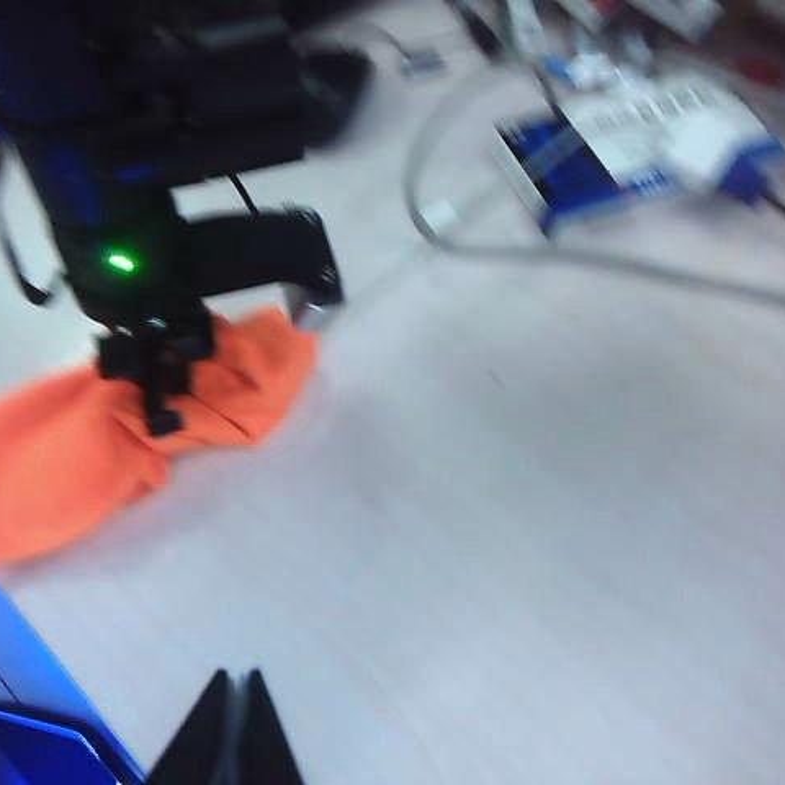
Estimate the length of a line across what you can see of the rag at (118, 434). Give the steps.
Physical size ≈ 8.7 cm
Edges: (88, 363), (145, 496)
Apparent size = √((145 − 88)² + (496 − 363)²) = 145 px
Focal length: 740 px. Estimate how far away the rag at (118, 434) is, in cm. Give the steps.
Depth = focal length × physical size ÷ apparent size = 740 × 8.7 ÷ 145 = 44.4 cm
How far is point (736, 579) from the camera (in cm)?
40.1
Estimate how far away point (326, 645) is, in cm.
38.6
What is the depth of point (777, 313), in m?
0.486
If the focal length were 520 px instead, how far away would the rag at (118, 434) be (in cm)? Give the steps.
Depth = focal length × physical size ÷ apparent size = 520 × 8.7 ÷ 145 = 31.2 cm
